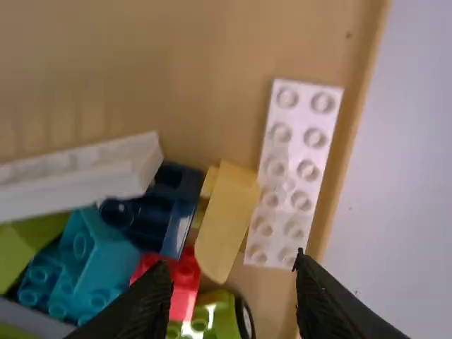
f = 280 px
The forward offset of the long white studded plate at pixel (294, 173) from the gripper's fingertips along the gripper's axis is 5.2 centimeters.
The forward offset of the yellow sloped brick at pixel (226, 224) from the gripper's fingertips along the gripper's axis is 2.9 centimeters.
Horizontally, the long white studded plate at pixel (294, 173) is offset from the gripper to the right.
The lateral shift required before the jaws line up with the yellow sloped brick at pixel (226, 224) is 0.3 centimeters to the left.
